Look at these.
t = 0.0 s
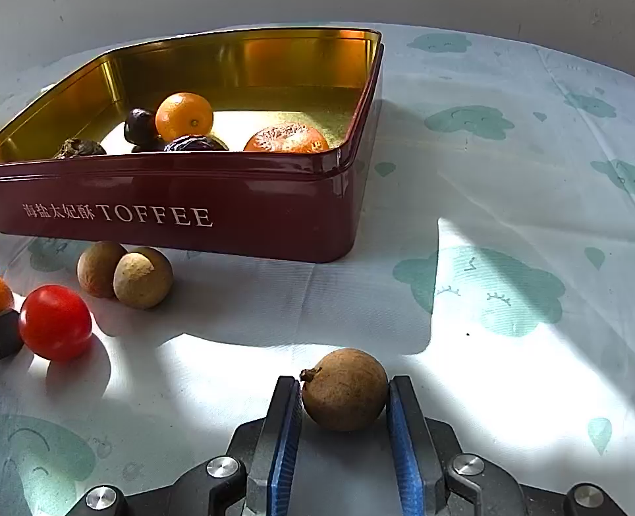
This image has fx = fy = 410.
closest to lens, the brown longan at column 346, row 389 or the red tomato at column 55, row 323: The brown longan
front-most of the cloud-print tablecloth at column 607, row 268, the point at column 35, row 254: The cloud-print tablecloth at column 607, row 268
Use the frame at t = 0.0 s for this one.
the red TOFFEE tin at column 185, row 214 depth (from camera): 6.4 inches
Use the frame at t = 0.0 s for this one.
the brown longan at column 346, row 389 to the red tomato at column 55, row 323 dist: 4.3 inches
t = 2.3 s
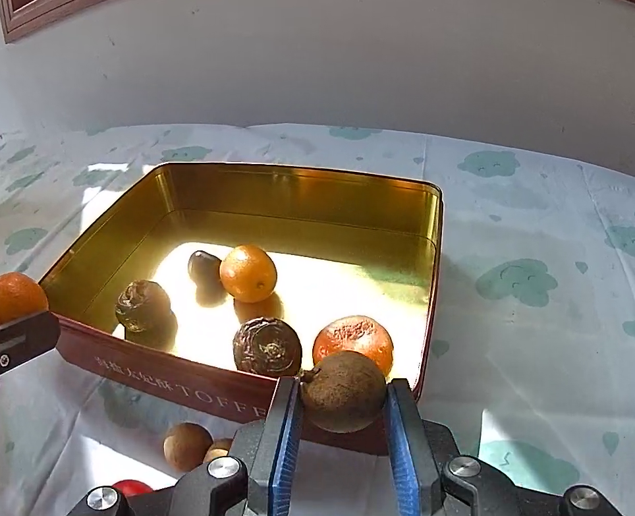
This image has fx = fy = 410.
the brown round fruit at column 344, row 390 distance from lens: 4.2 inches
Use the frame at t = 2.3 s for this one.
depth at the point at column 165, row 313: 9.7 inches
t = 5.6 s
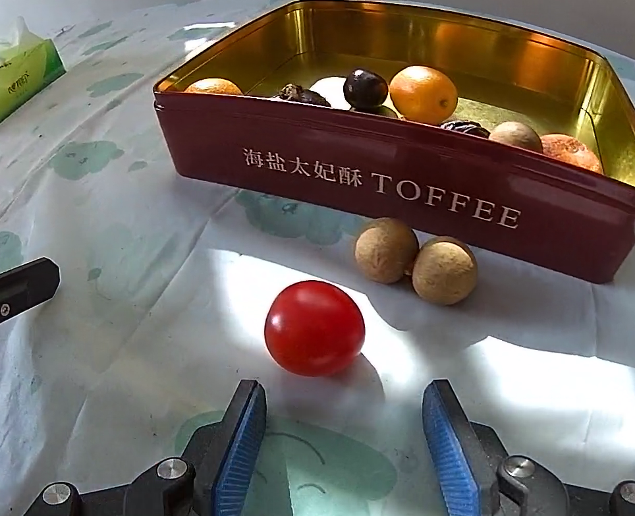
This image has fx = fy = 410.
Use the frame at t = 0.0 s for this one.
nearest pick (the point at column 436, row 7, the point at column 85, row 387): The point at column 85, row 387
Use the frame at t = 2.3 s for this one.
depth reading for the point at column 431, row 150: 16.4 inches
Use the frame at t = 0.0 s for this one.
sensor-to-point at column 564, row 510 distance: 2.2 inches
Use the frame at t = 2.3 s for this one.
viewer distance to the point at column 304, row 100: 23.4 inches
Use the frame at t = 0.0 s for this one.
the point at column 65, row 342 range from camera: 5.1 inches
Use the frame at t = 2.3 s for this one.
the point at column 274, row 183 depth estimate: 12.4 inches
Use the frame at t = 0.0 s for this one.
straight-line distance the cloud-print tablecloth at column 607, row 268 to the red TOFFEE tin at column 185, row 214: 7.6 inches
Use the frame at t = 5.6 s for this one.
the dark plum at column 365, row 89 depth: 8.9 inches
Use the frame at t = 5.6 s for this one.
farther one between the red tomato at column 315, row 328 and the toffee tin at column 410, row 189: The toffee tin
